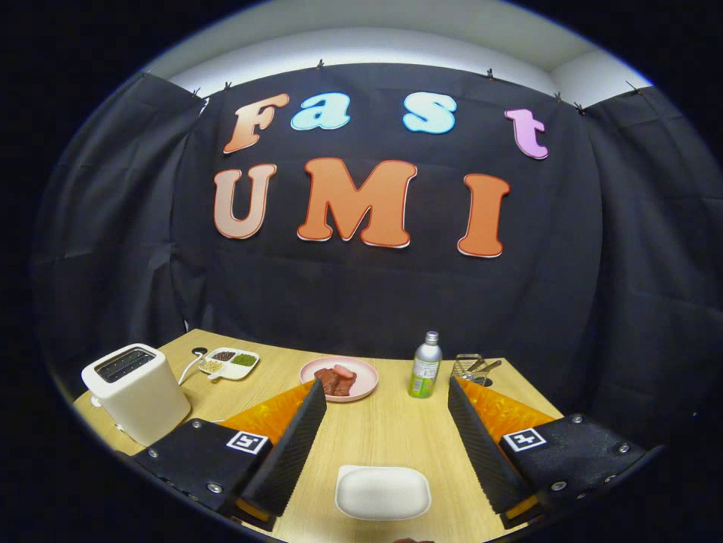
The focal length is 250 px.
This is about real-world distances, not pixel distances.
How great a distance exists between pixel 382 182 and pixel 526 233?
1.722 ft

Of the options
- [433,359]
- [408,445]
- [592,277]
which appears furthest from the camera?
[592,277]

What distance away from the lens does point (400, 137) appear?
28.09 inches

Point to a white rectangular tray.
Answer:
[383, 492]

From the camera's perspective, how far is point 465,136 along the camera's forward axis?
2.240ft

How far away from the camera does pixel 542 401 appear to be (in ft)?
1.340

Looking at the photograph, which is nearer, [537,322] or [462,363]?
[462,363]

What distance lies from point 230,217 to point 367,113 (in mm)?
680

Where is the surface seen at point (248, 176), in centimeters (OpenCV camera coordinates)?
(-44.9, -42.1, 82.5)

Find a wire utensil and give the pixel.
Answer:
[472,367]

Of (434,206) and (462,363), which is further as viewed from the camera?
(434,206)

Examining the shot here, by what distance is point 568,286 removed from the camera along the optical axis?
67.5cm

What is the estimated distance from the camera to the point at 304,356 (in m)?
0.722

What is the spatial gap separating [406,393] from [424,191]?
2.207 feet

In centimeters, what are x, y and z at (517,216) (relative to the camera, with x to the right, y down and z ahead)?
(51.6, -22.3, 69.5)

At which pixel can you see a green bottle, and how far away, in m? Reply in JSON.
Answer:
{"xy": [425, 365], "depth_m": 0.481}

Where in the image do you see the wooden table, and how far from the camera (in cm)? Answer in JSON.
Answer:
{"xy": [381, 437], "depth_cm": 36.9}

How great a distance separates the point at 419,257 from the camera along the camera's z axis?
29.80 inches

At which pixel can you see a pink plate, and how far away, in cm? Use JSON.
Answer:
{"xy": [366, 381], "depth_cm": 57.7}

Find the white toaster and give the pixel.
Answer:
[137,392]

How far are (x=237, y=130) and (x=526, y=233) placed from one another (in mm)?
1264

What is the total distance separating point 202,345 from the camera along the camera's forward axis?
0.672 metres

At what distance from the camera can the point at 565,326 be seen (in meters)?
0.685
